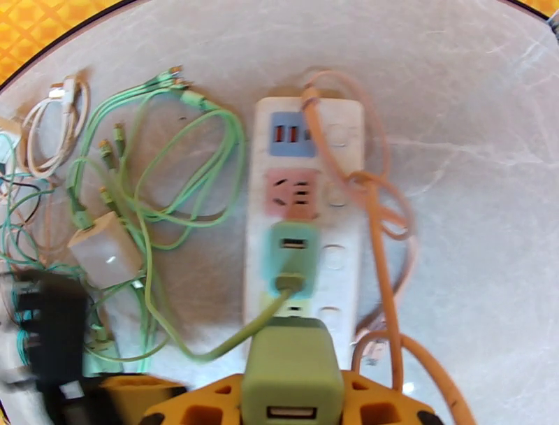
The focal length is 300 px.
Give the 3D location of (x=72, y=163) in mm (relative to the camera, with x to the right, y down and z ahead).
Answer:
(-239, -71, 248)

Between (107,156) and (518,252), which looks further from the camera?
(107,156)

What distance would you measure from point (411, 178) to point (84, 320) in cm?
23.7

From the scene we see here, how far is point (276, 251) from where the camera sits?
18.4 centimetres

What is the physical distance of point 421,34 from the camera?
225 mm

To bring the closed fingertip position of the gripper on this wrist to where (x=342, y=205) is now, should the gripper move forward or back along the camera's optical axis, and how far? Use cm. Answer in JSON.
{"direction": "forward", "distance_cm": 10.5}

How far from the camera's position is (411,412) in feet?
0.198

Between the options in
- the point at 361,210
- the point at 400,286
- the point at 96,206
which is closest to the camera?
the point at 361,210

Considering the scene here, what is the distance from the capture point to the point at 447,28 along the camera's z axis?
0.223m

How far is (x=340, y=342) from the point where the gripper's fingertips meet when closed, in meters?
0.112

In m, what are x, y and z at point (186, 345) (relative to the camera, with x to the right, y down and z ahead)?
(-0.090, 0.102, 0.230)

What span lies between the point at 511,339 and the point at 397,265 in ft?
0.519

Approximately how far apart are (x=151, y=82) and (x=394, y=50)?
9.37 inches

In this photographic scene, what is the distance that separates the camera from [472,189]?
0.218 m

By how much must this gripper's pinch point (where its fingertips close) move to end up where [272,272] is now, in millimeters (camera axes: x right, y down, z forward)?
(-13, -21, 96)

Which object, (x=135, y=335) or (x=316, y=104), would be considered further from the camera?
(x=135, y=335)

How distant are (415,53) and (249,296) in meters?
0.264

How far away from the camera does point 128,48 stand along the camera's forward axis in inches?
9.81

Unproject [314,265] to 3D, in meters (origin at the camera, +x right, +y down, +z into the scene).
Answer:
(0.016, 0.023, 0.184)

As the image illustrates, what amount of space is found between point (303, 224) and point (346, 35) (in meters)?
0.192

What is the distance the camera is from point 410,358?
217 millimetres

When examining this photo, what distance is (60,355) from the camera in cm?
7.9

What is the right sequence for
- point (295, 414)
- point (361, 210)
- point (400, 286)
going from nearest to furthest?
point (295, 414) < point (361, 210) < point (400, 286)

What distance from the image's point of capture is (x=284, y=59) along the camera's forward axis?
234mm

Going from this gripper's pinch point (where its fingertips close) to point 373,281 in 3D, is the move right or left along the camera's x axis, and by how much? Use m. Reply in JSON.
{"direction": "right", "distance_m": 0.063}

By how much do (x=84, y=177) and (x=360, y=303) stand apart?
0.292 metres

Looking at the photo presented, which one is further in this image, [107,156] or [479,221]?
[107,156]
